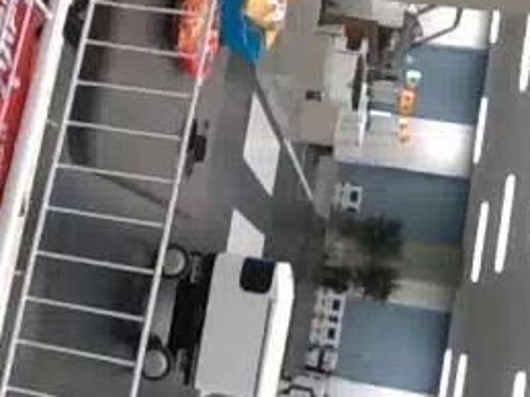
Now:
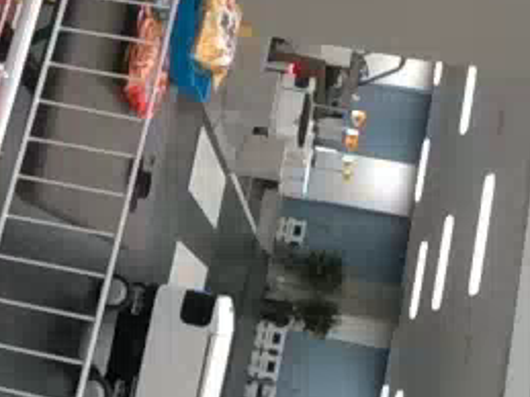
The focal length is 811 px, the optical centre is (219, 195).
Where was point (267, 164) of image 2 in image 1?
[321, 129]
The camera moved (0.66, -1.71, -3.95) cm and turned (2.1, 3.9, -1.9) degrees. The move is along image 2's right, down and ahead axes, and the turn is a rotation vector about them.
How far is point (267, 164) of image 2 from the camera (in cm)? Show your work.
In image 1: (321, 129)
Lens distortion: small
Without the rotation = (321, 129) rotated by (-2.1, -3.9, 1.9) degrees = (267, 162)
Parallax in y = 162 − 164 = -2 px, too small to triangulate
Depth ≈ 810.0 cm
